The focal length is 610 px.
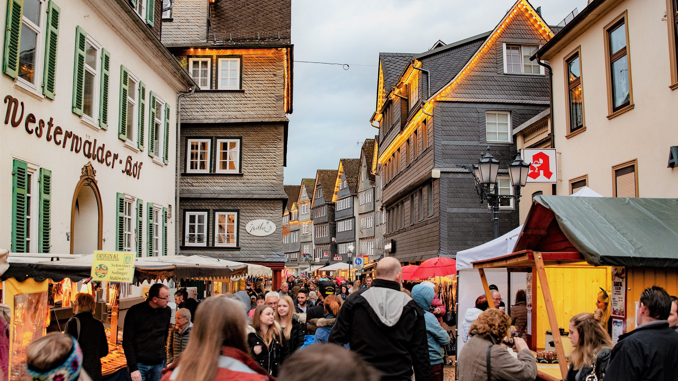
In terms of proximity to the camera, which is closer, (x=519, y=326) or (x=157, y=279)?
(x=157, y=279)

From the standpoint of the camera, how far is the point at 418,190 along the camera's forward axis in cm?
2825

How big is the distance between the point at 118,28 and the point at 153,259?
6736 mm

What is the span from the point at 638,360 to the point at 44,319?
23.9 ft

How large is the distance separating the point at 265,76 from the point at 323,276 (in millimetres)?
48087

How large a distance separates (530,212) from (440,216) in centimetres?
1538

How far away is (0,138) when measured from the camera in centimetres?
940

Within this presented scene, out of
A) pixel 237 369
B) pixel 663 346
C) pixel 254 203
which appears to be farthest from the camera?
pixel 254 203

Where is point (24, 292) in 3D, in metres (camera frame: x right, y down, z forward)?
(-3.69, 1.20, 7.18)

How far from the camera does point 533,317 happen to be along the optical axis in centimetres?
991

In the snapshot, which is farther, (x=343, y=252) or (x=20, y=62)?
(x=343, y=252)

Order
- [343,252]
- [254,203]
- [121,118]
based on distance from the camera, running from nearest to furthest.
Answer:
[121,118], [254,203], [343,252]

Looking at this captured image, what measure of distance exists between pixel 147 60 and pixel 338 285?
632 inches

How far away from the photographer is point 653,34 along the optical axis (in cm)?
1162

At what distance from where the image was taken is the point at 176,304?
15297 mm

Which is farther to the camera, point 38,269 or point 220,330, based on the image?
point 38,269

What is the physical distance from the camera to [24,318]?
25.5ft

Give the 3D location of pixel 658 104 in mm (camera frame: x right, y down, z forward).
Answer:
(5992, -1614, 11477)

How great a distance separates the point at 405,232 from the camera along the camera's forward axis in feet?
104

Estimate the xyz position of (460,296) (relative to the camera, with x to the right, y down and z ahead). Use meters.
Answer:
(2.67, 2.33, 13.48)

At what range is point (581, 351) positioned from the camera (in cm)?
541

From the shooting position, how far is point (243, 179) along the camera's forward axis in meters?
23.9

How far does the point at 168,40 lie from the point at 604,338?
2227cm
